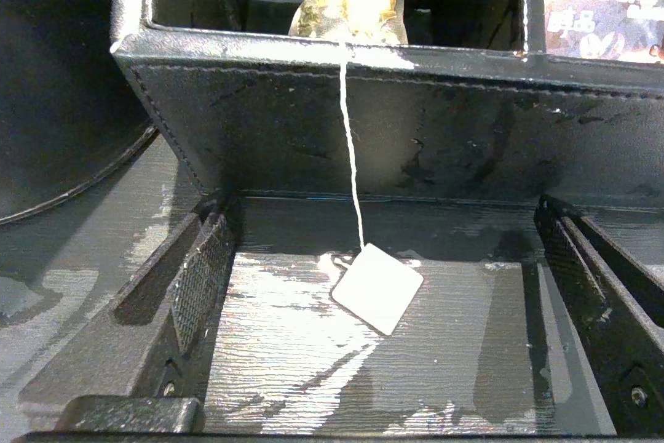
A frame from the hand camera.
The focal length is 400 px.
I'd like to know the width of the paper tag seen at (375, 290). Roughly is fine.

roughly 21 mm

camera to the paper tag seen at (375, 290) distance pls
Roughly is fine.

roughly 121 mm

